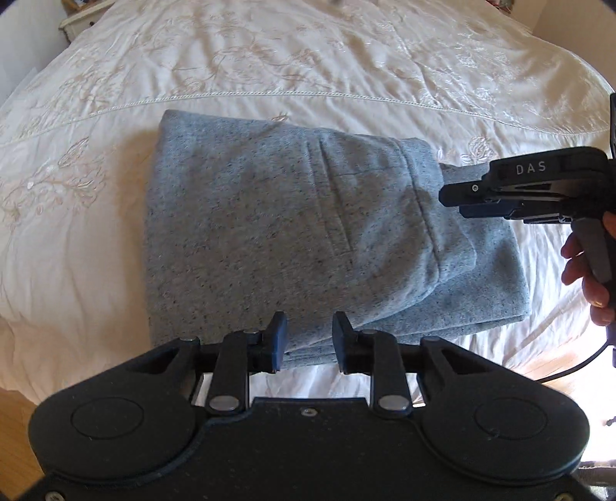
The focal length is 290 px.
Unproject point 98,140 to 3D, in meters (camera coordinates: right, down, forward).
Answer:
(-0.272, -0.144, 0.269)

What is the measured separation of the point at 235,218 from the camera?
0.191 metres

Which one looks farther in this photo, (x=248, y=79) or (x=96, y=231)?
(x=248, y=79)

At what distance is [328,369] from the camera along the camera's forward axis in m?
0.207

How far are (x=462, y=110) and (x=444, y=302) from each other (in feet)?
1.045

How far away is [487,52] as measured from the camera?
1.554ft

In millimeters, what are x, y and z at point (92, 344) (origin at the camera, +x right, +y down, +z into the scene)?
(-193, 80, 188)

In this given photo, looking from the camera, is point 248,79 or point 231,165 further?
point 248,79

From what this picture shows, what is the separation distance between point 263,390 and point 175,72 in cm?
42.5

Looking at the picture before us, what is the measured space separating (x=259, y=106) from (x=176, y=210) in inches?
7.09

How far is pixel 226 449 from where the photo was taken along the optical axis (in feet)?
0.151

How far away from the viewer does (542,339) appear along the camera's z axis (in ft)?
0.771

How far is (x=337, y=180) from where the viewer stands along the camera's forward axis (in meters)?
0.200

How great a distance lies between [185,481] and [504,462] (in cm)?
6.1

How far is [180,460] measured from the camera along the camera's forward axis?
0.041 meters

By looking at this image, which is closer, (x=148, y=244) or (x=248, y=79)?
(x=148, y=244)

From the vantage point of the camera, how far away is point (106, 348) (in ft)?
0.620

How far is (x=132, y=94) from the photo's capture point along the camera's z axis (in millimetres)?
303

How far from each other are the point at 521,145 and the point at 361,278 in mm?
379

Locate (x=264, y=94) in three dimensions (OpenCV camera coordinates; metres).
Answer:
(-0.058, -0.194, 0.310)

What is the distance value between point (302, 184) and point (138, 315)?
17.1 cm
